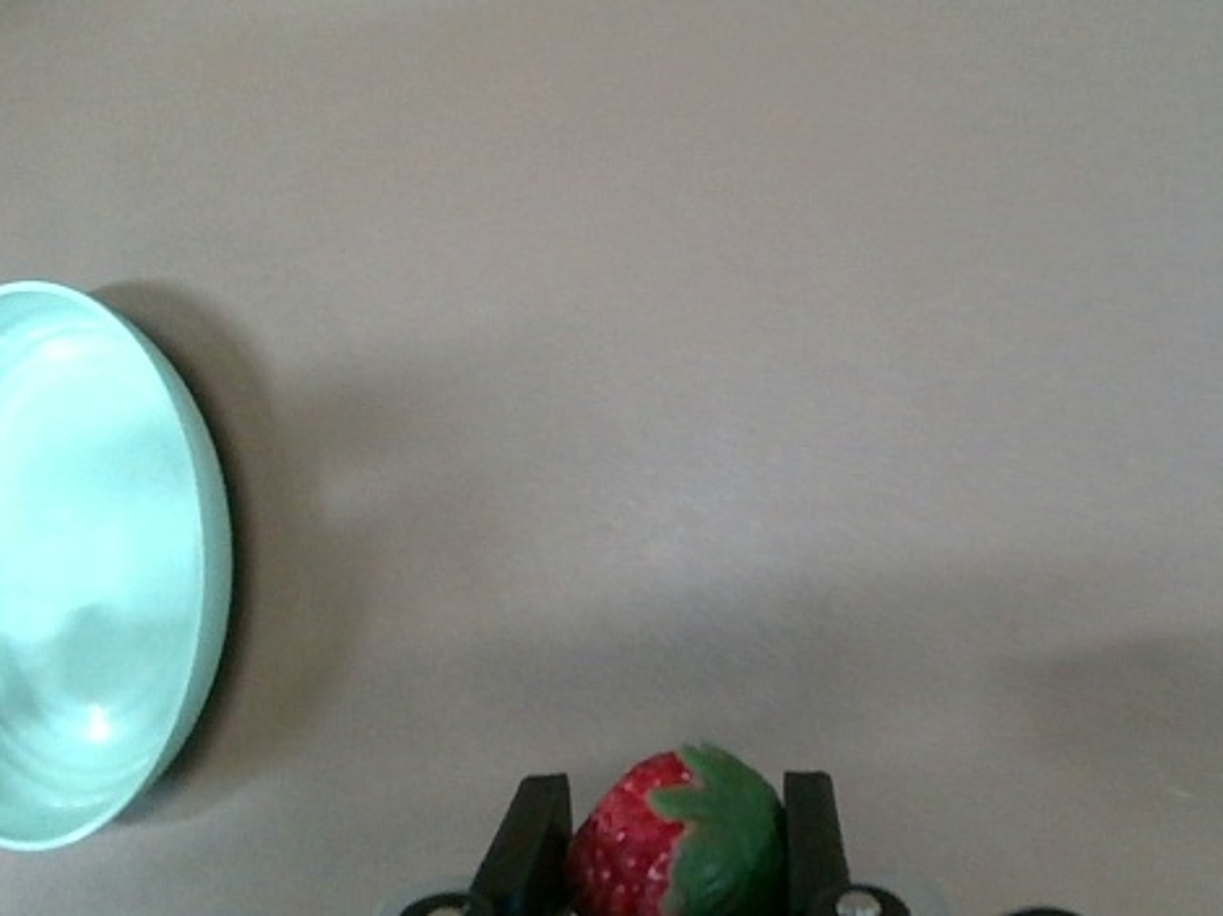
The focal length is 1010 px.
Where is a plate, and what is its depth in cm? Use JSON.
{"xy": [68, 547], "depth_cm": 37.2}
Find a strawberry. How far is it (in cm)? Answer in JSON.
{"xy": [675, 860], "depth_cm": 13.5}
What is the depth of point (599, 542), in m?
0.28
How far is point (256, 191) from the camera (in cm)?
34.6
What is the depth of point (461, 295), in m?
0.31
